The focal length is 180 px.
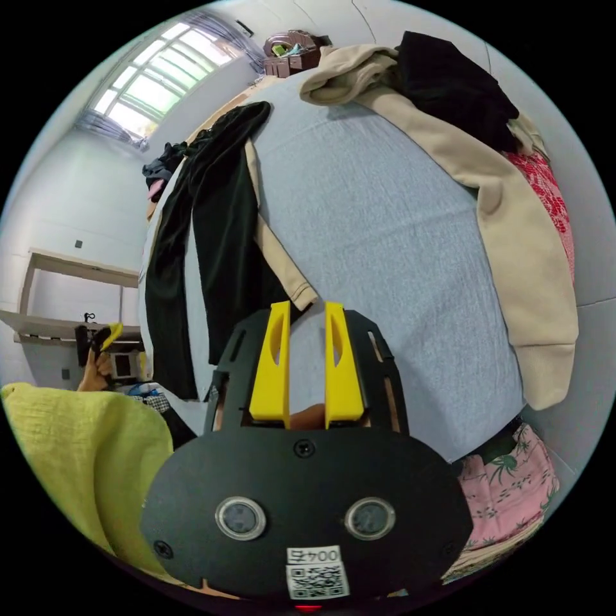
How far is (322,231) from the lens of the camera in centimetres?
17.5

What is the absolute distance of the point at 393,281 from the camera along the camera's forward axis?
5.63 inches

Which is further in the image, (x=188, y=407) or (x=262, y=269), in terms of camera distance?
(x=188, y=407)

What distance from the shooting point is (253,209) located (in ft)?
0.658

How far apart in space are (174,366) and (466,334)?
0.414 metres

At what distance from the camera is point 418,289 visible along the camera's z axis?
0.134 m

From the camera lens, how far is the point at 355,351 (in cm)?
8.2

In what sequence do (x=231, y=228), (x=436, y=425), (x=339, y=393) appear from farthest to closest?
(x=231, y=228), (x=436, y=425), (x=339, y=393)

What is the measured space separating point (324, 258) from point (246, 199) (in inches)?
5.83

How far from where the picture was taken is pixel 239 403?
60 millimetres

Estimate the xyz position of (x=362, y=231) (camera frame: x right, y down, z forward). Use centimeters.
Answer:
(5.1, -7.8, 15.8)

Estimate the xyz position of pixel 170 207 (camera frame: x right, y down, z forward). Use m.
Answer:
(-0.350, -0.262, 0.321)

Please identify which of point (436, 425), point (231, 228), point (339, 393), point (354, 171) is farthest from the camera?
point (231, 228)

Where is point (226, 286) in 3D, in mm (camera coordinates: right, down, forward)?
(-105, -32, 210)

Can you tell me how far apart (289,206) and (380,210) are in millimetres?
110

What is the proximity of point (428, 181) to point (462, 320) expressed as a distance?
0.472 feet

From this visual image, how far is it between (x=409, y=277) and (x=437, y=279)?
0.026 meters

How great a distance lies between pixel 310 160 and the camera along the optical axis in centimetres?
19.1

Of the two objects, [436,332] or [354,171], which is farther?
[354,171]

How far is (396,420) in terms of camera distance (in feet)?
0.182

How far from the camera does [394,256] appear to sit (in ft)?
0.472
